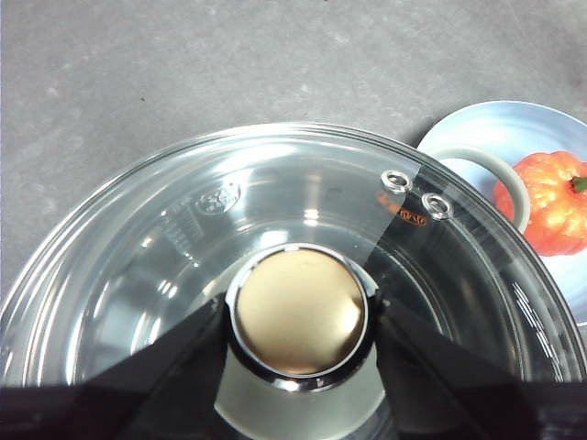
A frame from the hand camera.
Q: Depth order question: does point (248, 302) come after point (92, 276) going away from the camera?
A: No
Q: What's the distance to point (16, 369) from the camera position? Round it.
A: 17 centimeters
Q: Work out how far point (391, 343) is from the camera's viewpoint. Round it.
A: 11 centimeters
